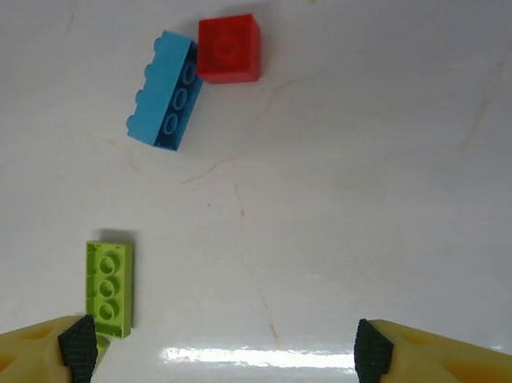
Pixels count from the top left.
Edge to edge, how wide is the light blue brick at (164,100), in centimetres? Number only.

3.3

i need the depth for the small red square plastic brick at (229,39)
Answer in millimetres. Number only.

202

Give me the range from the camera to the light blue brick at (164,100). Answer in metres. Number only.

0.208

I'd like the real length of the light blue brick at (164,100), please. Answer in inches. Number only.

2.5

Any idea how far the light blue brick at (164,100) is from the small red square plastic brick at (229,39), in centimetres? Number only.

4.9

